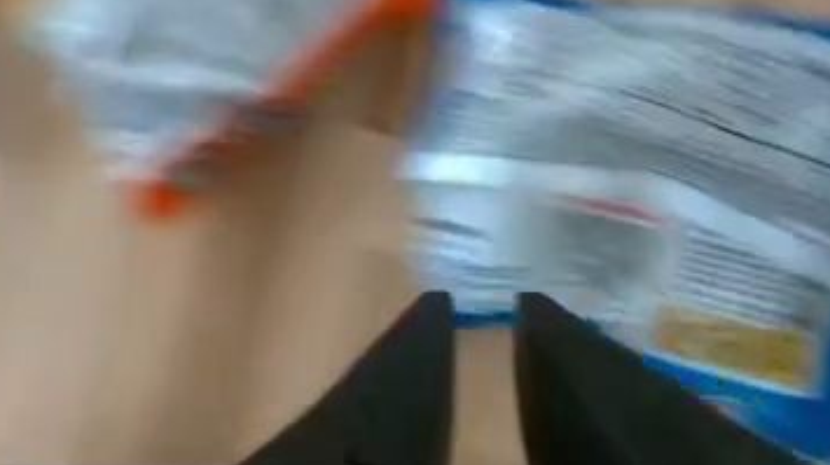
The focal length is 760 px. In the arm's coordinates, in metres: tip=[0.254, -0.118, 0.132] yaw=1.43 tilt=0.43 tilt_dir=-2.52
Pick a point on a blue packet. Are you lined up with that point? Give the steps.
Blue packet: at (676, 239)
Going straight down, the gripper lands at: (577, 250)
Offset right in the image ~ 0.026 m
Offset up in the image ~ 0.004 m
Image right, in the arm's axes = (cos(yaw), sin(yaw)) = (cos(1.43), sin(1.43)) = (0.140, 0.990)
Image up, in the arm's axes = (-sin(yaw), cos(yaw)) = (-0.990, 0.140)
Move = offset right * image right + offset up * image up = 0.026 * (0.140, 0.990) + 0.004 * (-0.990, 0.140) = (0.000, 0.026) m
Target = tip + move = (0.254, -0.118) + (0.000, 0.026) = (0.254, -0.092) m
Distance to move = sqrt(0.000**2 + 0.026**2) = 0.026 m
Lined up (within 0.02 m)? 0.026 >= 0.02, so no
